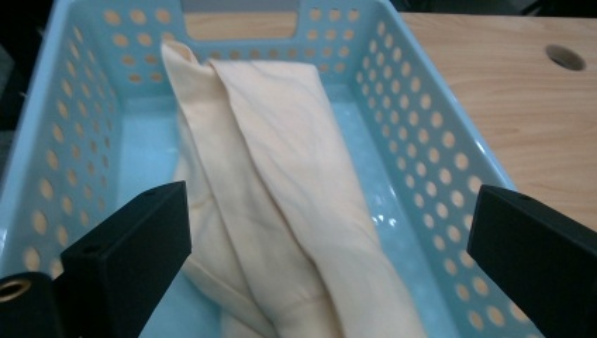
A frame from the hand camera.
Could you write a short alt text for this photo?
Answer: A robot gripper's black fingers reach over a cream cloth in a light blue perforated basket on a wooden surface.
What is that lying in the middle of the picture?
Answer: A folded cream cloth.
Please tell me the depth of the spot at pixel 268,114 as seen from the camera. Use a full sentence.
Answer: The spot at pixel 268,114 has a depth from the camera of 194 mm.
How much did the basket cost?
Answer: The photo gives no way to tell its price.
